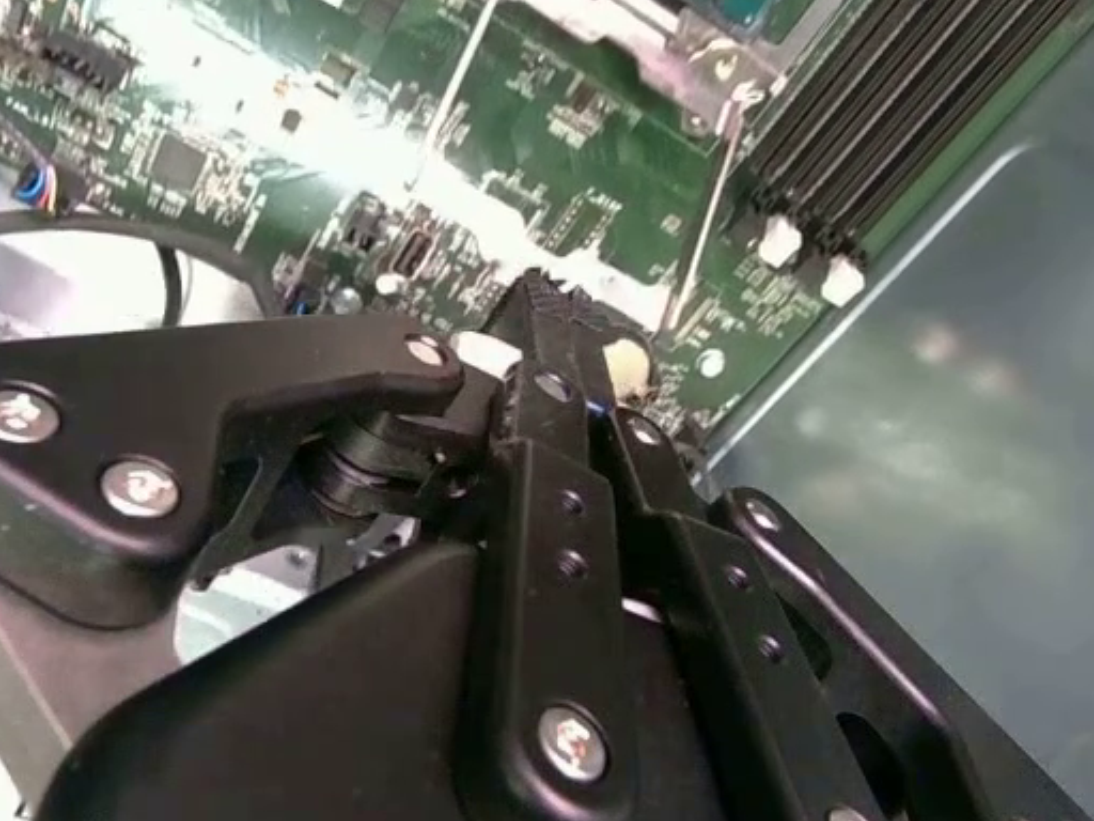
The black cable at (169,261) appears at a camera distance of 0.22 metres.
